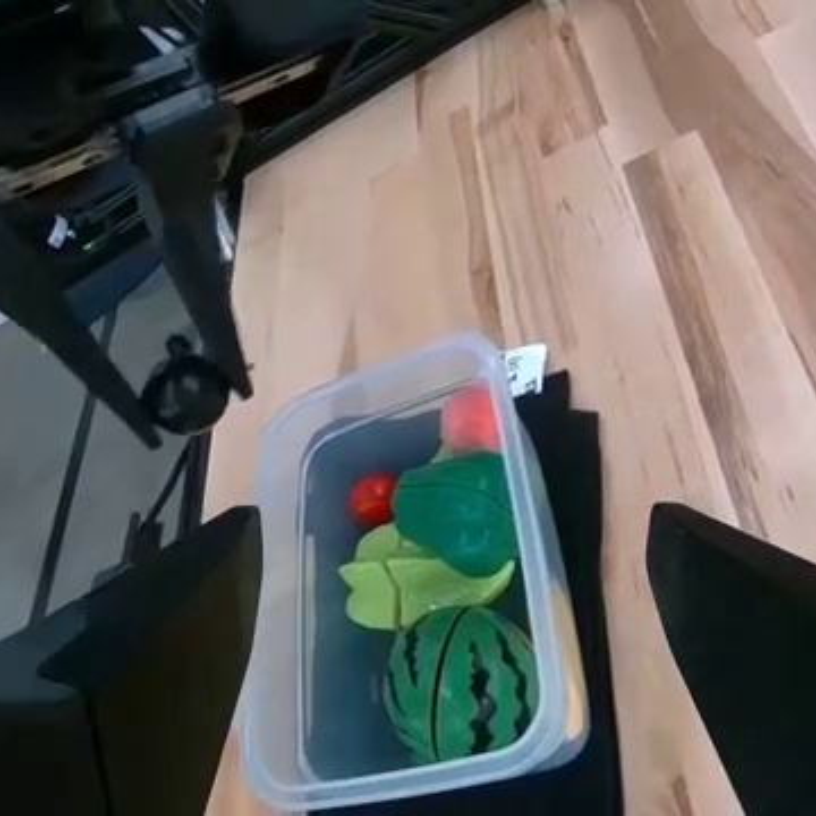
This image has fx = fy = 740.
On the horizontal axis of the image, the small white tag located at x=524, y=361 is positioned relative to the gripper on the right.
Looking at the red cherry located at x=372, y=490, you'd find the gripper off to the right in this shot.
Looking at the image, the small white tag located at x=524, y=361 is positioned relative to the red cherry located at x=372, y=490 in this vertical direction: up.
